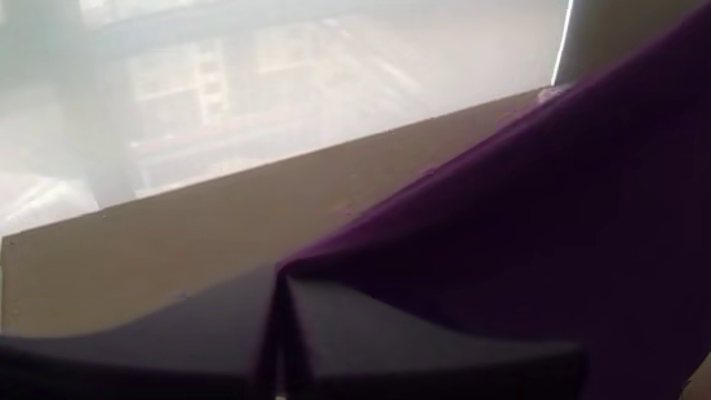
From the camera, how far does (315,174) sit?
2.380ft

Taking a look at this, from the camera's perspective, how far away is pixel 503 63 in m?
1.146

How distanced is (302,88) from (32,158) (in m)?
0.579

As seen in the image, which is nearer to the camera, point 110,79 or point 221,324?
point 221,324

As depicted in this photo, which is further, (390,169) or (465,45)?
(465,45)

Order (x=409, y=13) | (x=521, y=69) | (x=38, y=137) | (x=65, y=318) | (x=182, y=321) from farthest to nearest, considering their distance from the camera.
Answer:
(x=521, y=69) > (x=409, y=13) > (x=38, y=137) > (x=65, y=318) > (x=182, y=321)

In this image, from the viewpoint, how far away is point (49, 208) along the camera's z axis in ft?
2.561

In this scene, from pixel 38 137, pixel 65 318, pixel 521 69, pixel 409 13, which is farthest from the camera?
pixel 521 69

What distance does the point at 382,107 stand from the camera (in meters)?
1.054

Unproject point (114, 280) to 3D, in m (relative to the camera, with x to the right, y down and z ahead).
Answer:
(-0.322, 0.117, 0.535)

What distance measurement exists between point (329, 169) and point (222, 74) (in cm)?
29.3

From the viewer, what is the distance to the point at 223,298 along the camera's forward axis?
7.2cm

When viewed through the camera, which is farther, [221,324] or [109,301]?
[109,301]

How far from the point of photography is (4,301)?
47.4 cm

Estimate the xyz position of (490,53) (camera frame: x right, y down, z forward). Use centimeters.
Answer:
(37.0, -37.5, 110.1)

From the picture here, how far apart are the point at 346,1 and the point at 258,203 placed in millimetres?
454

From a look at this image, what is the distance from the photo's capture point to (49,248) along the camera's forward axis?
55.6cm

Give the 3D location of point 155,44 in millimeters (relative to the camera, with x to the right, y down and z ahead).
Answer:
(-350, -276, 698)

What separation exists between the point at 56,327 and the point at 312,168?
468 millimetres

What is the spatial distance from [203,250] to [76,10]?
0.458 metres

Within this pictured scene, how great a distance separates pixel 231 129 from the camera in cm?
89.4

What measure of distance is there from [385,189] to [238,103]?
0.368 meters

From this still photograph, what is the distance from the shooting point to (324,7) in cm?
81.7
